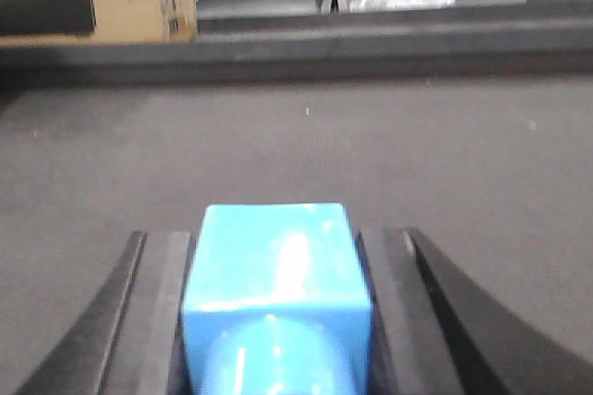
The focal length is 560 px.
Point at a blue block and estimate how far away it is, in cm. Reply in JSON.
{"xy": [276, 304], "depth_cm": 8.7}
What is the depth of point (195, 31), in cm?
108.9
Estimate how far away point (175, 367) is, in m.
0.081
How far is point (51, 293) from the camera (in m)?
0.513
